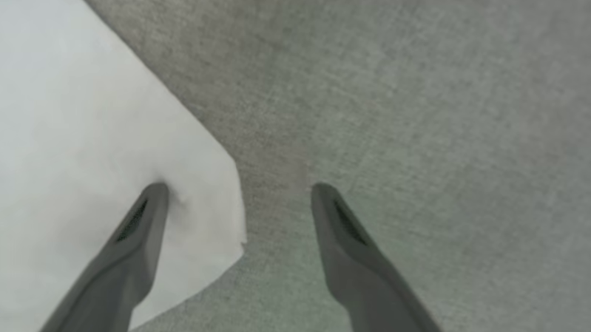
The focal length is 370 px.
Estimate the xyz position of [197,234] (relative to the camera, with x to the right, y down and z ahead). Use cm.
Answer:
(-3.0, 2.1, 10.8)

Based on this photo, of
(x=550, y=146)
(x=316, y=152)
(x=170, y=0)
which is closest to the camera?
(x=170, y=0)

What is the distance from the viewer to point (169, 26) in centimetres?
8.9

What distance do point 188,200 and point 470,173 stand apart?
9.4 centimetres

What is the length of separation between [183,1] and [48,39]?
3.5cm

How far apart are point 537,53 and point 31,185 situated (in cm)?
15.8

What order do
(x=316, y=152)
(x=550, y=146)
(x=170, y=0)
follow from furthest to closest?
(x=550, y=146), (x=316, y=152), (x=170, y=0)

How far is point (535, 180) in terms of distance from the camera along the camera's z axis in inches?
5.56

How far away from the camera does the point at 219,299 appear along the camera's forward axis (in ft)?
0.388

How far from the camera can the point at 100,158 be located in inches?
3.66

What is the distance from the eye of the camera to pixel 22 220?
0.300 ft

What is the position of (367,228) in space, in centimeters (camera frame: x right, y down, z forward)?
(2.3, 2.1, 12.6)

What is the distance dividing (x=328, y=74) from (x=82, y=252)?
9.0 centimetres

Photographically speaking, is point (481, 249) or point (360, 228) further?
point (481, 249)

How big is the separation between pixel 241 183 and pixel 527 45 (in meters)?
0.098

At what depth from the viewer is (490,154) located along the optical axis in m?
0.131

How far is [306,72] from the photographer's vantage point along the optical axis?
104 millimetres

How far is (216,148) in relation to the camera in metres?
0.102

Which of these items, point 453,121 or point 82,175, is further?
point 453,121

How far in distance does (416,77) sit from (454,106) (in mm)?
17

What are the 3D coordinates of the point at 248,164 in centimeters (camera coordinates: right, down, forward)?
(-1.4, 0.0, 10.6)

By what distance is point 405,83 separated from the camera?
114mm
